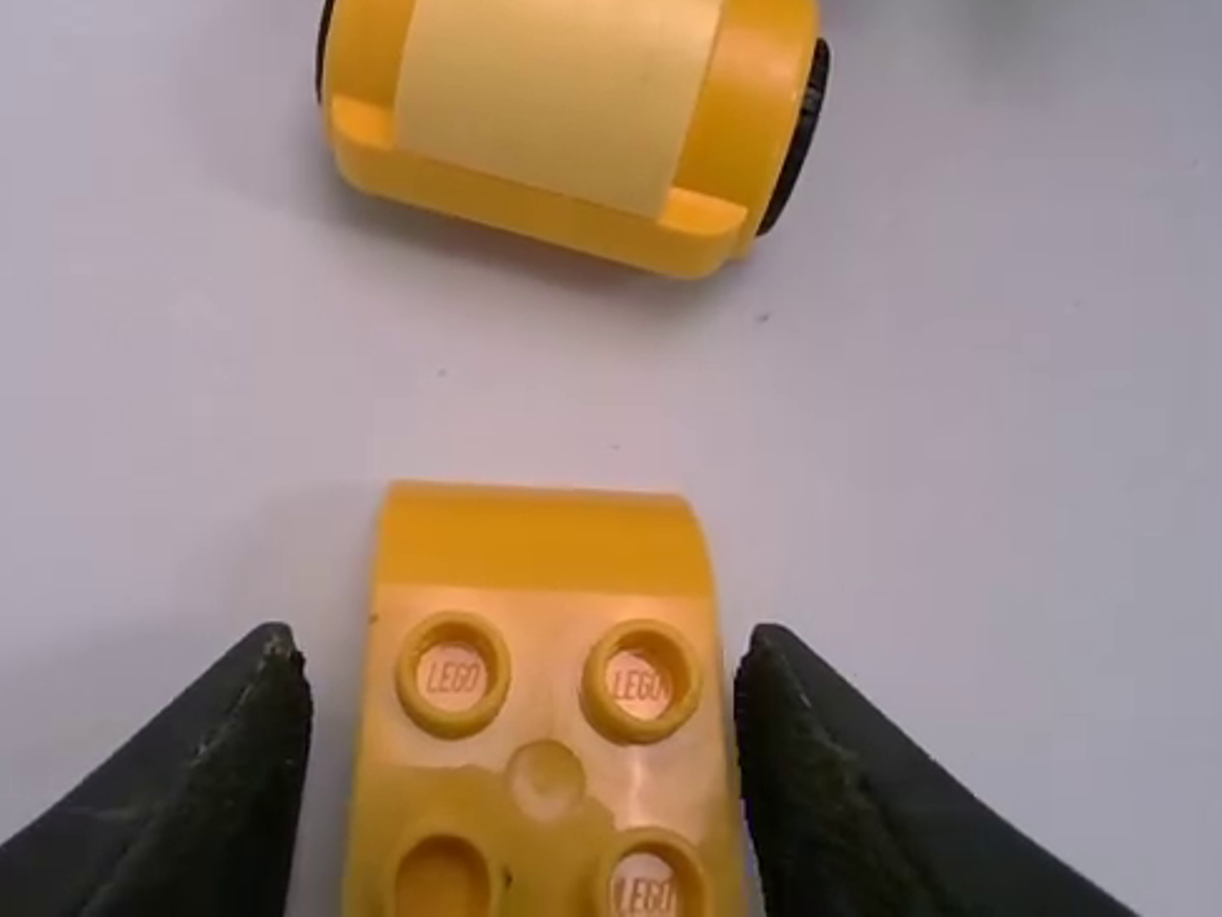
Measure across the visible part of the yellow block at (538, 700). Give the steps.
Physical span ≈ 3.1 cm
Edge pixels: (366, 700), (724, 700)
Span in the image = 724 − 366 = 358 px
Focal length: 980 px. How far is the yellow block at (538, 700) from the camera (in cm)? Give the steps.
Distance = focal length × physical span / span in the image = 980 × 3.1 / 358 = 8.5 cm
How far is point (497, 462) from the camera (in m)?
0.116
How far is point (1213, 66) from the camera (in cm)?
16.4
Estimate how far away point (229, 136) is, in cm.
13.7
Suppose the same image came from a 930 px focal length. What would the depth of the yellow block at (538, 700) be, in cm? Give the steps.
Distance = focal length × physical span / span in the image = 930 × 3.1 / 358 = 8.1 cm
